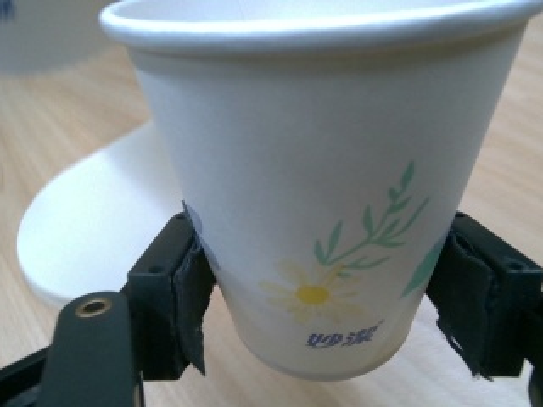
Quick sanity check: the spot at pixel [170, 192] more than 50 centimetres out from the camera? No
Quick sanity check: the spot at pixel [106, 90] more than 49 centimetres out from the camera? No
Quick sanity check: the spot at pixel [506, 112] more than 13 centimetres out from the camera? Yes
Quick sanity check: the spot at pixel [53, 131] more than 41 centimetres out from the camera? No
